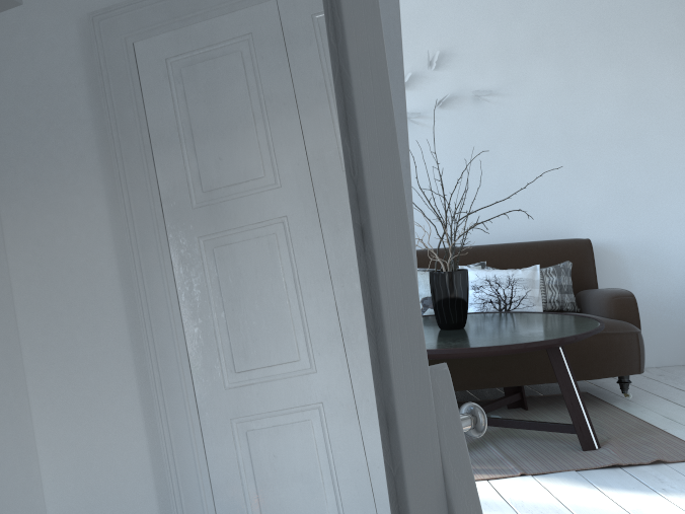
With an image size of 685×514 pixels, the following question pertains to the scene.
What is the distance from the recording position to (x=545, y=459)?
12.0 feet

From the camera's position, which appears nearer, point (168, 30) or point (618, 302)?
point (168, 30)

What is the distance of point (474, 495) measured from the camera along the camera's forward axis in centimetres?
69

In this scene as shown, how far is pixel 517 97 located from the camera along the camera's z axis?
215 inches

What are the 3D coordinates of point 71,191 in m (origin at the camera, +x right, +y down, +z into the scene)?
(-0.16, -0.04, 0.52)

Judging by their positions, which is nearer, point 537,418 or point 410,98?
point 537,418

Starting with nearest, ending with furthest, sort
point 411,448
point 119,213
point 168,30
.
point 119,213, point 168,30, point 411,448

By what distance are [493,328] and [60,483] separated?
3643 mm

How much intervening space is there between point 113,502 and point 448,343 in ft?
10.6

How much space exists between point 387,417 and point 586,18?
5.26 meters

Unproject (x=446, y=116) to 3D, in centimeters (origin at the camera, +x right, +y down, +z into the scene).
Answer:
(62, -85, 541)

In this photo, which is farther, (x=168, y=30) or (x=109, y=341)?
(x=168, y=30)

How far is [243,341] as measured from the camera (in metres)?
0.59

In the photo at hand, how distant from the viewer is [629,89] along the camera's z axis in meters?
5.52

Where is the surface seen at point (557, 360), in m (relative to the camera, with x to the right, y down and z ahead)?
(0.91, 0.44, 3.82)

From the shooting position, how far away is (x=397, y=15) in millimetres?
1279

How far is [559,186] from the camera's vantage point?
18.0ft

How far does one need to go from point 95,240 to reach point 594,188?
5276mm

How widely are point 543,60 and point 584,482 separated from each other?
2.94 metres

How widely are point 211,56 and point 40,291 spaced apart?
7.8 inches

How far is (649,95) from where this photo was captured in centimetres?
553

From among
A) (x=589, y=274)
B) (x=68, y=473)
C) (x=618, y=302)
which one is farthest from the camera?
(x=589, y=274)

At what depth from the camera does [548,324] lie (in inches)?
160
